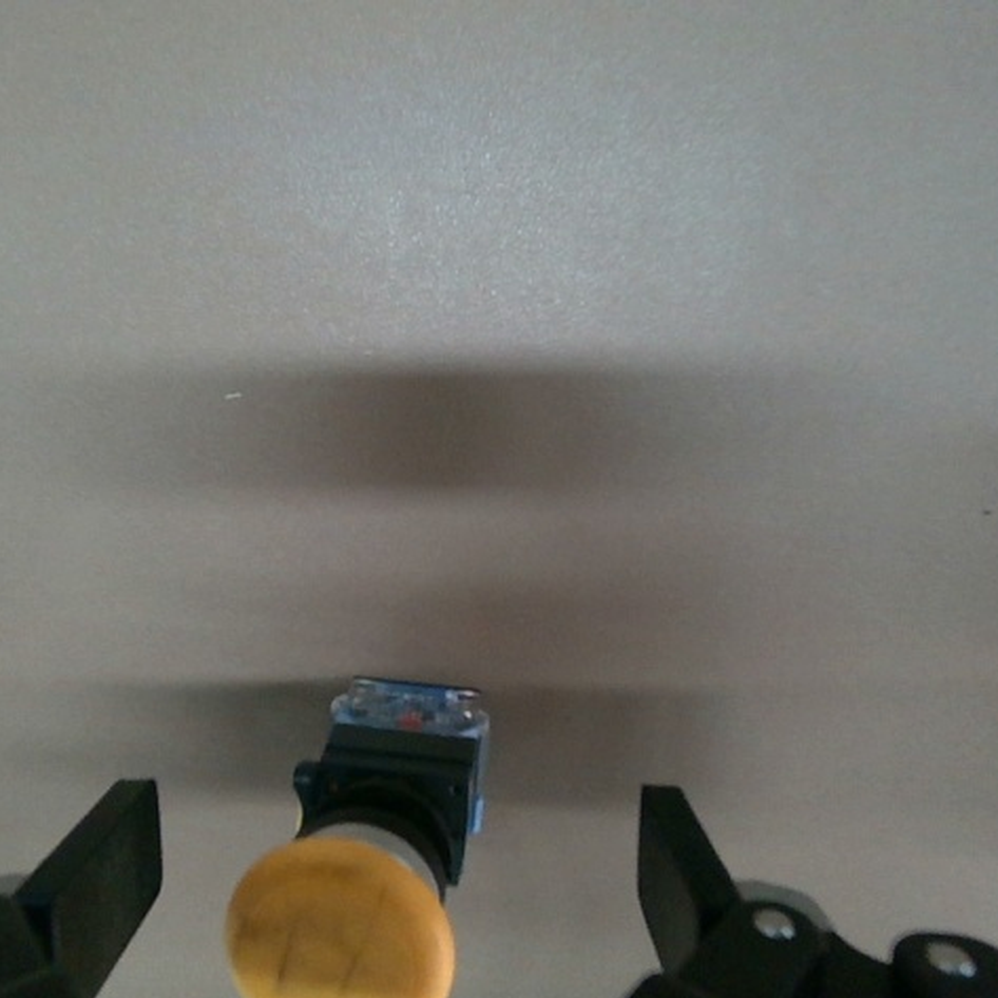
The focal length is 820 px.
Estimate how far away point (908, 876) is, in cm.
21.0
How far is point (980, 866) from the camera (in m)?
0.21
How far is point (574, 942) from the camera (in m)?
0.22
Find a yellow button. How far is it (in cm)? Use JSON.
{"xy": [349, 910], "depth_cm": 12.7}
